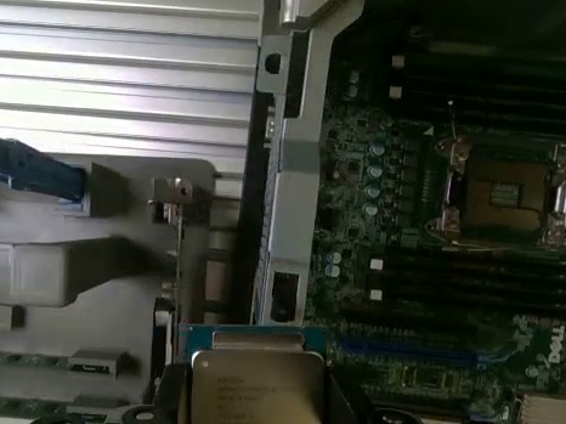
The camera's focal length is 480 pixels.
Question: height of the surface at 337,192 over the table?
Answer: 0.7 in

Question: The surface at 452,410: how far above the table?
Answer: 0.7 in

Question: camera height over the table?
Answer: 14.2 in

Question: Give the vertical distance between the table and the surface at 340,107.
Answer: 0.7 in

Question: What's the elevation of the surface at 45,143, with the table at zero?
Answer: 0.0 in

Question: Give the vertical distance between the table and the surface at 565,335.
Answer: 0.6 in

